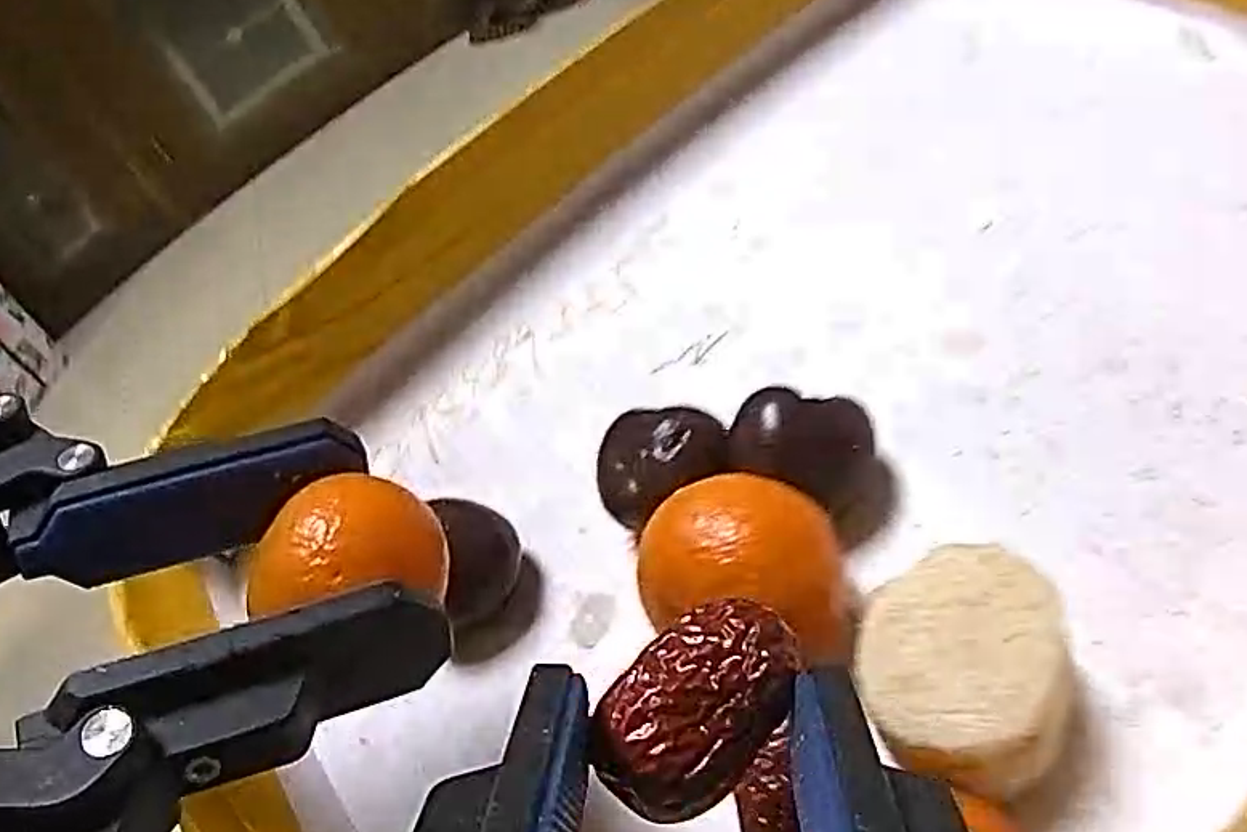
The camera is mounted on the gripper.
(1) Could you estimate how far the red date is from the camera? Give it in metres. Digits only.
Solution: 0.115
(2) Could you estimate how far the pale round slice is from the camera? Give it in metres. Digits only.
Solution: 0.130
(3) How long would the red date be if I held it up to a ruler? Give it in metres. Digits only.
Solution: 0.030
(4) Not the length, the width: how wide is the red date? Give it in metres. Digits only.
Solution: 0.019
